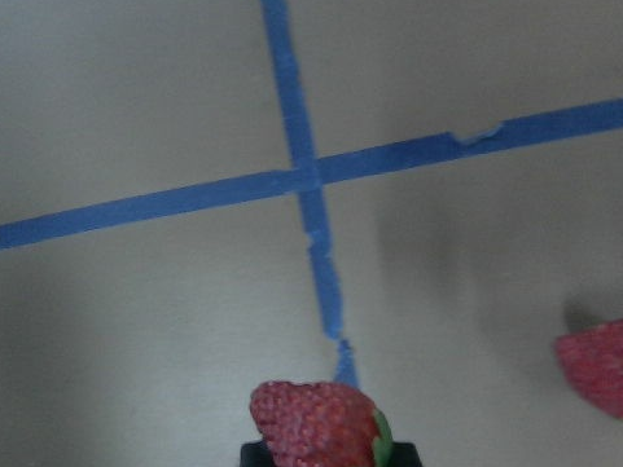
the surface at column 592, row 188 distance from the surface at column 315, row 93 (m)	0.10
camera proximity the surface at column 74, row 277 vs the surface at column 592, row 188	surface at column 592, row 188
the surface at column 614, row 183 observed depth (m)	0.21
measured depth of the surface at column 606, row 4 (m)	0.21
